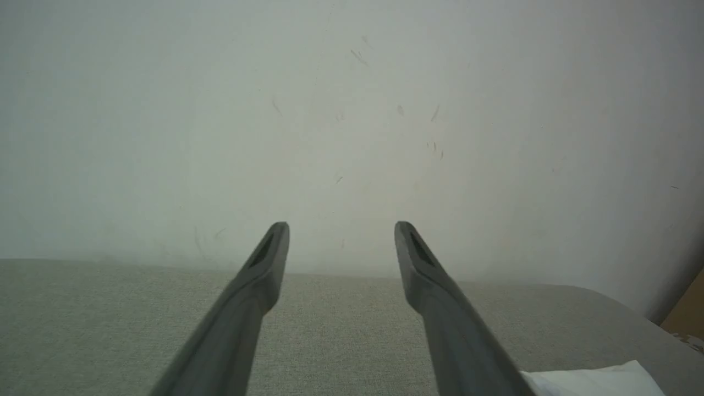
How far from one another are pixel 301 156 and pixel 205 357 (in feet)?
1.35

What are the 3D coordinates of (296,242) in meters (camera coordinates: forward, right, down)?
(0.503, -0.101, 0.095)

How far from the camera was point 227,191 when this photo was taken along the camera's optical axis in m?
0.45

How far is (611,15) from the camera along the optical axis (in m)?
0.46

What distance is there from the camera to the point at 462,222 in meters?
0.55

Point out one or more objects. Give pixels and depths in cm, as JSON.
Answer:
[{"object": "pale wall", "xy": [352, 110], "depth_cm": 44.1}]

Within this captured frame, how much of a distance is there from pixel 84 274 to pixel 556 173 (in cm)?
80.9

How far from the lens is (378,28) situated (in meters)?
0.41

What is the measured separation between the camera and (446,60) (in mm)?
439

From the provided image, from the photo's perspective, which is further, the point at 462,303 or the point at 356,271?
the point at 356,271

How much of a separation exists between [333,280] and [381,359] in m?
0.15

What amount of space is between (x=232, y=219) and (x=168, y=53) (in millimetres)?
267

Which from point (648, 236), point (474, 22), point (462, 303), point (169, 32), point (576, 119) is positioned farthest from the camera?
point (648, 236)

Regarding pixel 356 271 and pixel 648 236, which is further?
pixel 648 236

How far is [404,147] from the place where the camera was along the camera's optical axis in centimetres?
47.7

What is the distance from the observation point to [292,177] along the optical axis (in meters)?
0.46

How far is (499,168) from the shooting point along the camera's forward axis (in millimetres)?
524

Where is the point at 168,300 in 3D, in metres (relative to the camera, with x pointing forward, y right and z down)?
(0.300, -0.205, 0.122)
